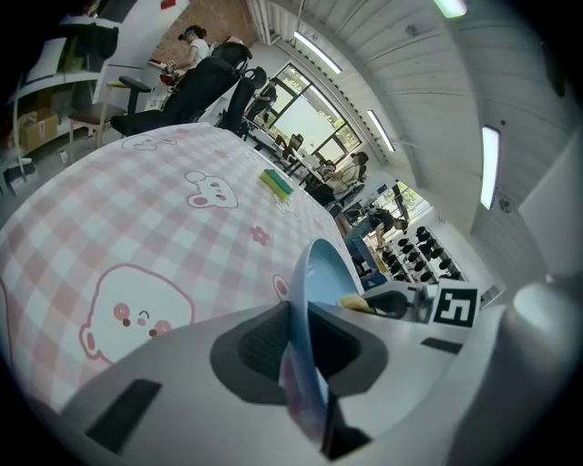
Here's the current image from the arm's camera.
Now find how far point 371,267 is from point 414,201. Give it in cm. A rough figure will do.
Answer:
My estimate is 427 centimeters.
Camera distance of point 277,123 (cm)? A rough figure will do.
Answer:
Roughly 350 centimeters from the viewpoint.
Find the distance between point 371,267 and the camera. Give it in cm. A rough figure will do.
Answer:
It's 174 centimeters away.
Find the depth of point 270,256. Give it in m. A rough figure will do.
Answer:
The camera is 0.19 meters from point 270,256.
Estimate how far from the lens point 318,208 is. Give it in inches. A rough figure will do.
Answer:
It's roughly 22 inches from the lens.
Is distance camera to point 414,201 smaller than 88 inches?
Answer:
no
